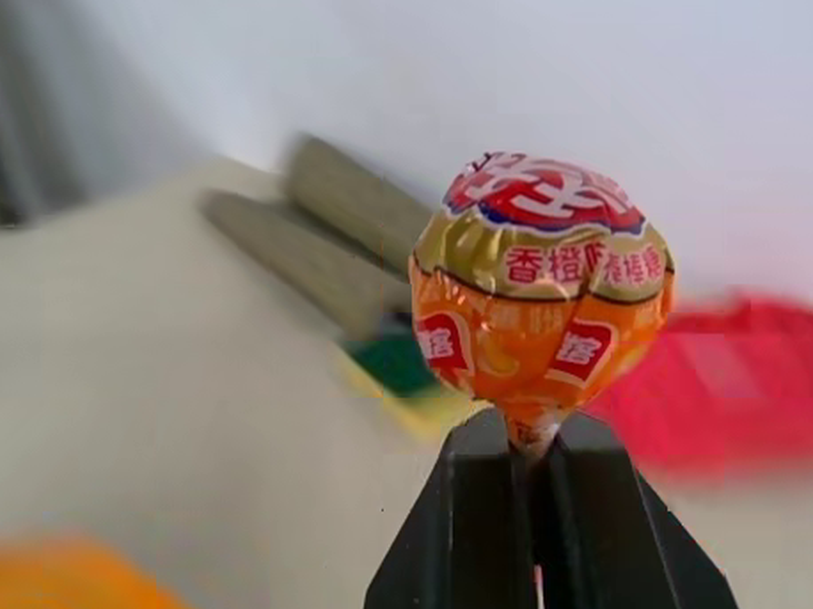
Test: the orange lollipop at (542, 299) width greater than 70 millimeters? No.
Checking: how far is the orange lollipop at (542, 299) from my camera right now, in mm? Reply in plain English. 74 millimeters or so.
